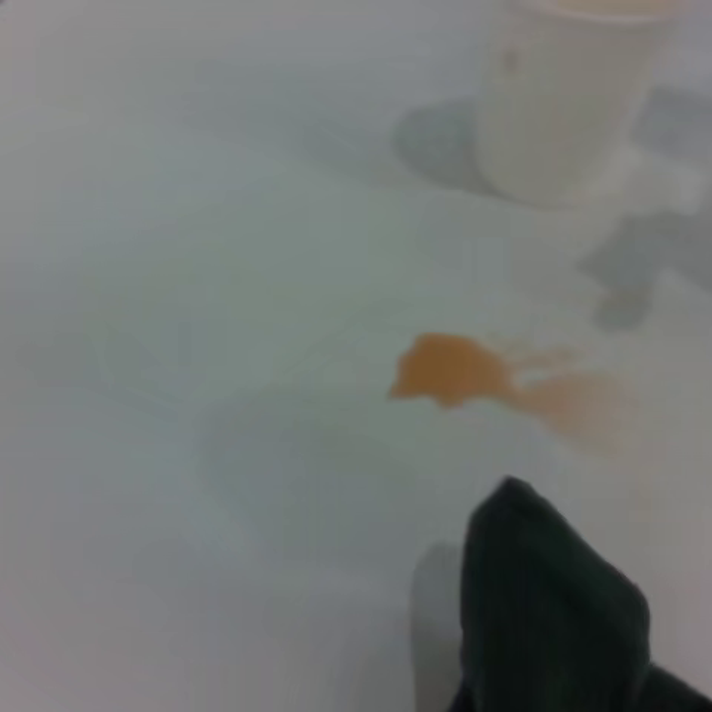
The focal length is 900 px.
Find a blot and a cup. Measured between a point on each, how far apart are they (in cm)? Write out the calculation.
Blot: at (453, 370), depth ~ 29.7 cm
Cup: at (568, 97), depth ~ 31.8 cm
Difference in the image plane ~ 10.5 cm
Depth difference = 31.8 - 29.7 = 2.1 cm
Straight-line distance = sqrt(difference in the image plane**2 + depth difference**2) = sqrt(10.5**2 + 2.1**2) = 10.7 cm
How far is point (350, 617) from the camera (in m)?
0.24
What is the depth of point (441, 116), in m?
0.40
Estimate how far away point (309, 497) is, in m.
0.26
